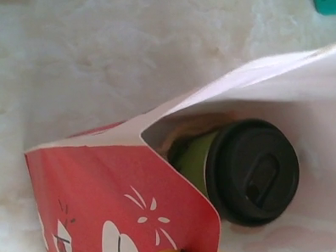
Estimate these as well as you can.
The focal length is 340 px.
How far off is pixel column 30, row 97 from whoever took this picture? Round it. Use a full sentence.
In this image, the depth of pixel column 30, row 97 is roughly 12 inches.
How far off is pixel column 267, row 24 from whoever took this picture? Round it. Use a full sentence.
In this image, the depth of pixel column 267, row 24 is roughly 17 inches.
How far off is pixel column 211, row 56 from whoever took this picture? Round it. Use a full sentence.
In this image, the depth of pixel column 211, row 56 is roughly 15 inches.
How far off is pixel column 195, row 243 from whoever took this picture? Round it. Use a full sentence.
In this image, the depth of pixel column 195, row 243 is roughly 3 inches.
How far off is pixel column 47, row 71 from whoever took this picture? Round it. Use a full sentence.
In this image, the depth of pixel column 47, row 71 is roughly 12 inches.
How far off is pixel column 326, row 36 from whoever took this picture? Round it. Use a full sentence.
In this image, the depth of pixel column 326, row 36 is roughly 19 inches.
